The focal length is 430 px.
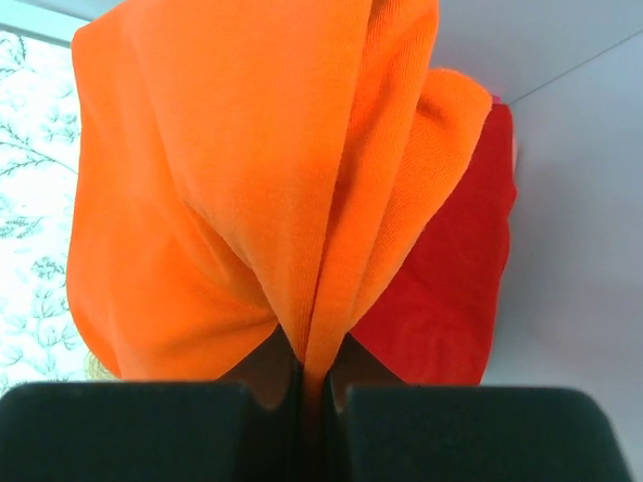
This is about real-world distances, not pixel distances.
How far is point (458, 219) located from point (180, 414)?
0.268 meters

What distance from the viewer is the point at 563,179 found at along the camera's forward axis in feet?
0.989

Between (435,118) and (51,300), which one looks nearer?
(435,118)

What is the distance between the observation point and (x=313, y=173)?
9.2cm

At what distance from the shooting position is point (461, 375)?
0.957 ft

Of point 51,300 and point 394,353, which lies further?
point 51,300

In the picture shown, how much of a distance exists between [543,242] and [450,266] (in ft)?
0.257

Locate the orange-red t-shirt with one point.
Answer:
[253,151]

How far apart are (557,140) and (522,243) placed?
0.259ft

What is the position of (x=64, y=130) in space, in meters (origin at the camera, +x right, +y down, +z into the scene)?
(-0.196, -0.084, 0.324)

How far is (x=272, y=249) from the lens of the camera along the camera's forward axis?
9.8 centimetres

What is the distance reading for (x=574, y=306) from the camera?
27.0 cm

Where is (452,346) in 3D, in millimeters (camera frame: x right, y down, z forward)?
(89, 72, 289)

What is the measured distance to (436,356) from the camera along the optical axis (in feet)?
0.942

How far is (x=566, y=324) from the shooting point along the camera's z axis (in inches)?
10.74

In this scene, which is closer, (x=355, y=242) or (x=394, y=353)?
(x=355, y=242)

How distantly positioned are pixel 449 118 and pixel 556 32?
231mm

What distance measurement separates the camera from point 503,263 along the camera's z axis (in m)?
0.284
